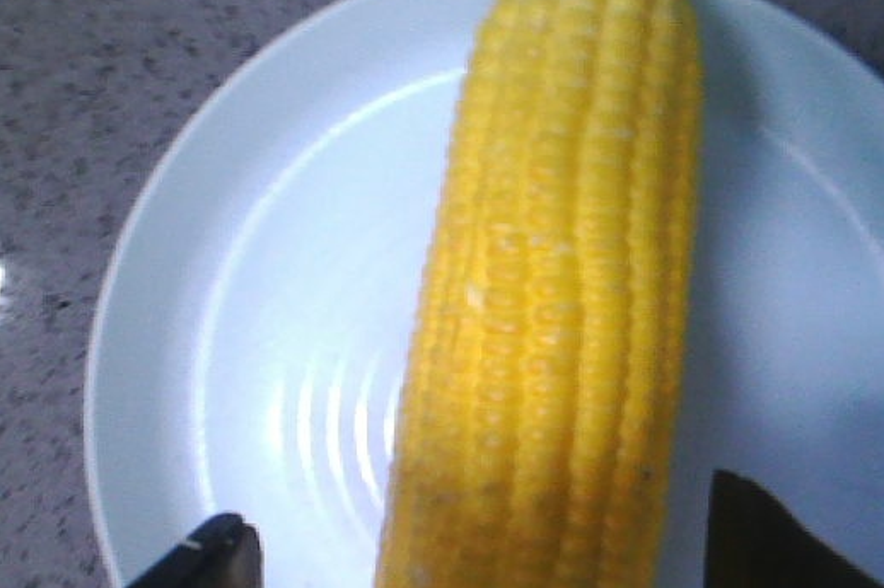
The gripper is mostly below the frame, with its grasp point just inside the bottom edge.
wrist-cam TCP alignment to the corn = Right by 0.007 m, up by 0.013 m.
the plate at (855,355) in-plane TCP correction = Right by 0.069 m, up by 0.012 m.
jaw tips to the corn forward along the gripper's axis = 0.021 m.
